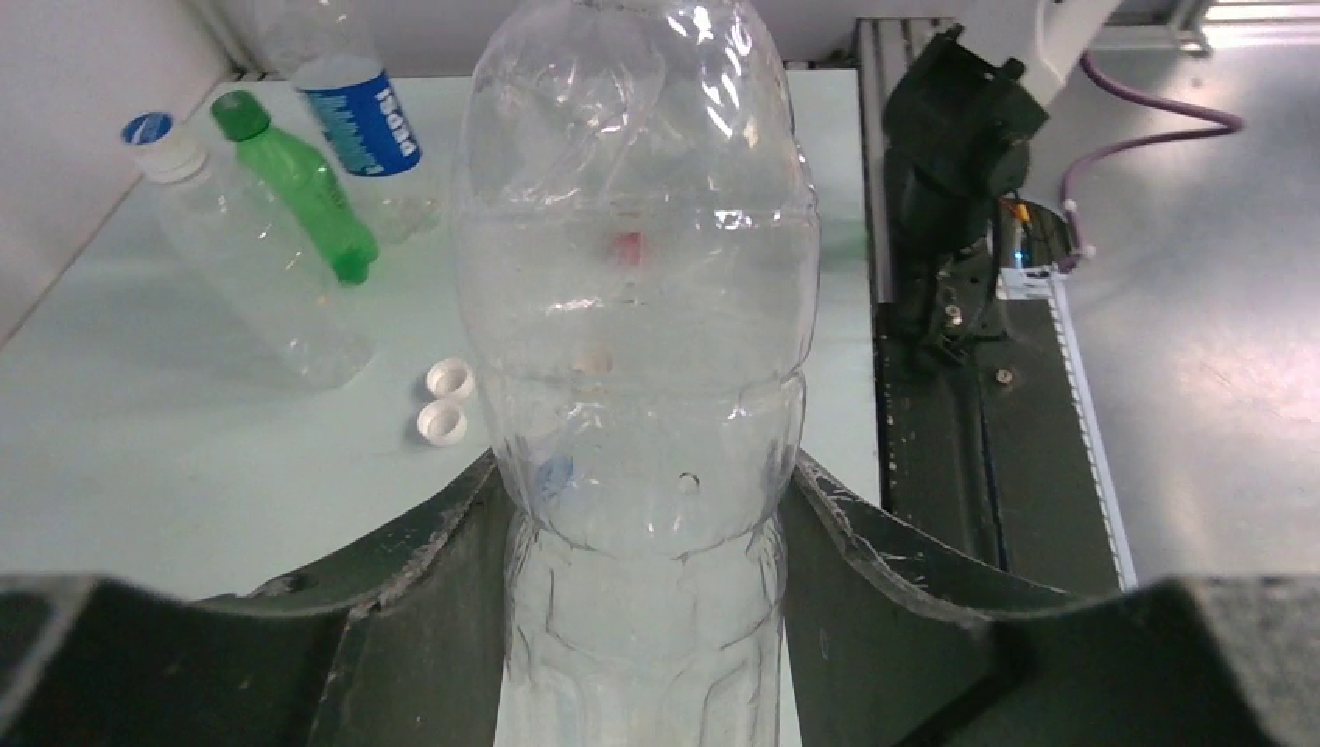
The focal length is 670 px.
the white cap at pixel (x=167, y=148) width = 30 millimetres
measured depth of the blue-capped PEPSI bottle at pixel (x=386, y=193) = 537 millimetres
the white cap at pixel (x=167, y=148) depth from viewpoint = 333 millimetres
